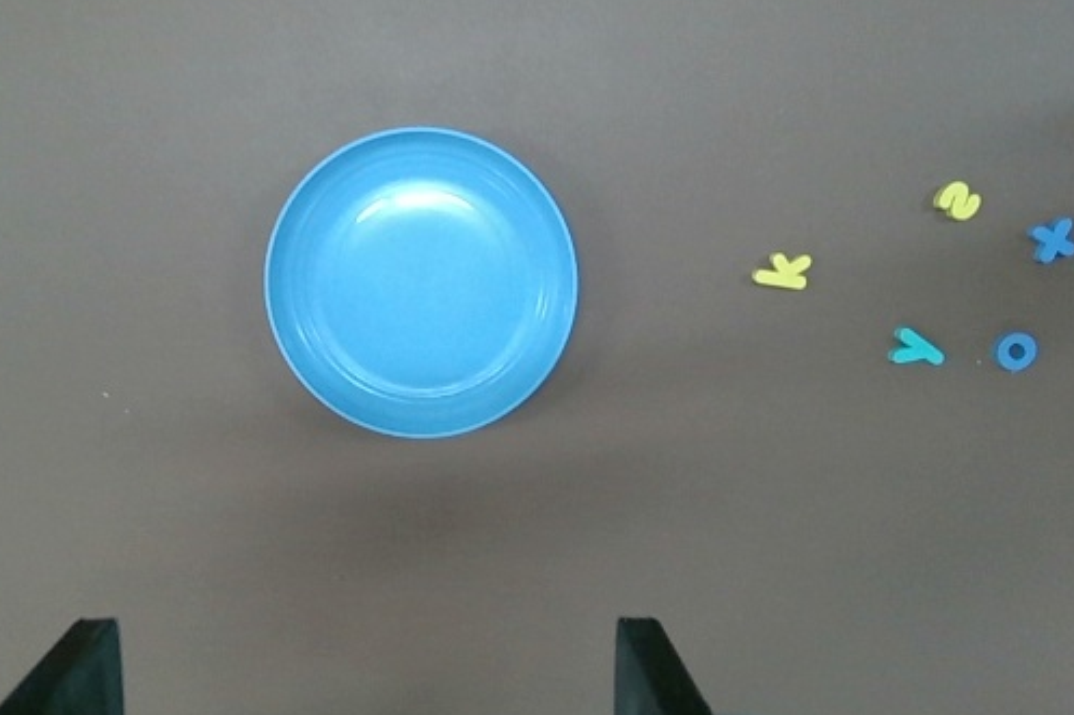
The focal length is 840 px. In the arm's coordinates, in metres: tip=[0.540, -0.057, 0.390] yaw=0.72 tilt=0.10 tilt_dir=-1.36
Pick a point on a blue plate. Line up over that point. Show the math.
Blue plate: pixel (422, 281)
Going straight down, the gripper lands at: (436, 313)
Error right in the image ≈ -0.008 m
Error up in the image ≈ 0.021 m
Image right, in the arm's axes = (cos(yaw), sin(yaw)) = (cos(0.72), sin(0.72)) = (0.752, 0.659)
Image up, in the arm's axes = (-sin(yaw), cos(yaw)) = (-0.659, 0.752)
Move = error right * image right + error up * image up = -0.008 * (0.752, 0.659) + 0.021 * (-0.659, 0.752) = (-0.020, 0.011) m
New position = tip + move = (0.540, -0.057) + (-0.020, 0.011) = (0.520, -0.046) m
Distance to move = sqrt((-0.020)^2 + 0.011^2) = 0.023 m
Lined up to begin with (within 0.02 m)? 0.023 >= 0.02, so no
